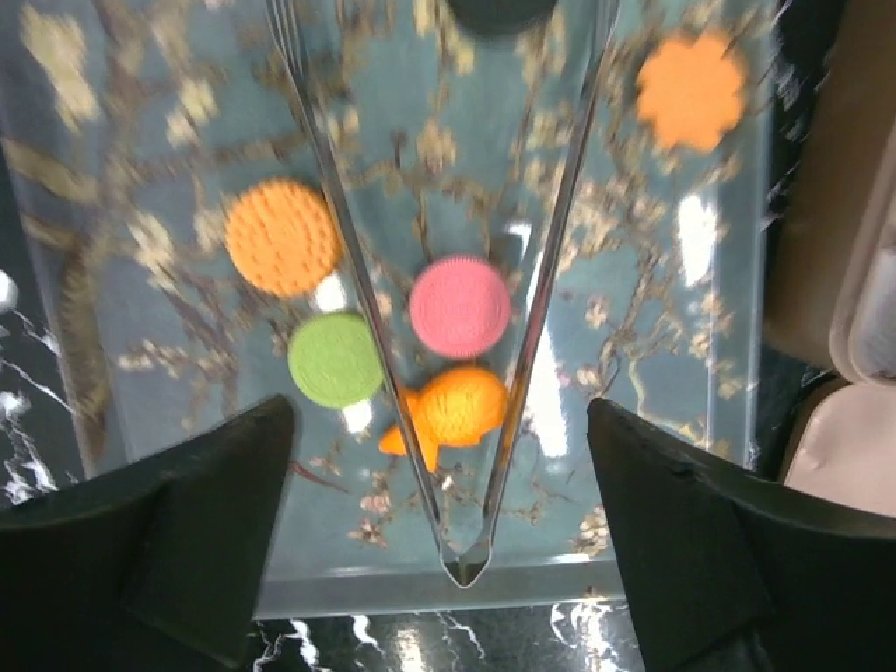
(1) Would the orange flower at pixel 692,77 have to move leftward in the image to sit directly above or below the orange fish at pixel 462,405?
Solution: yes
(2) If the round orange cookie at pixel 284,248 and the orange flower at pixel 692,77 were swept leftward together in the camera's view, which of the orange flower at pixel 692,77 or the round orange cookie would be at the back, liable to be bumped from behind?
Solution: the orange flower
(3) Sorting detections by x descending, would the round orange cookie come after or before an object sitting exactly at the image centre?
Solution: after
(4) Suppose the picture is drawn on a screen starting at its bottom row. Which shows up first, the orange flower at pixel 692,77 or the orange fish?
Solution: the orange fish
